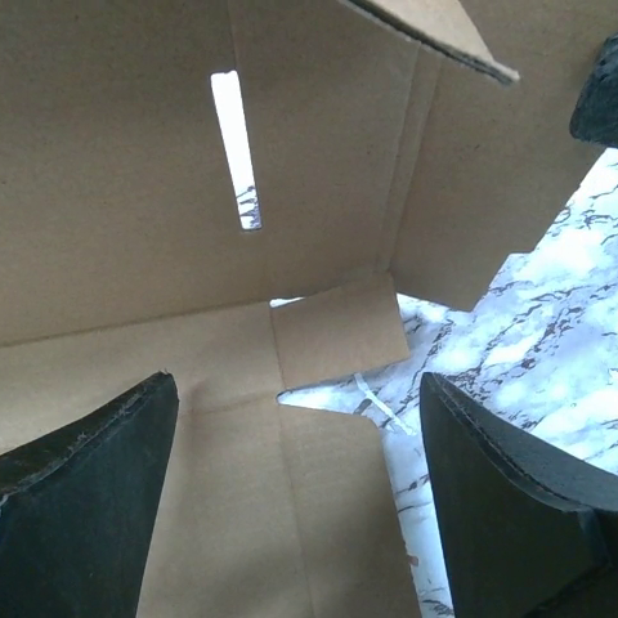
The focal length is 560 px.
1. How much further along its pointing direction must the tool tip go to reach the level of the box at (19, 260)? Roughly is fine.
About 1 centimetre
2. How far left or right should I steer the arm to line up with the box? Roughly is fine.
Left 6 centimetres
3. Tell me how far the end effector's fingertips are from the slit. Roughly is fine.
About 8 centimetres
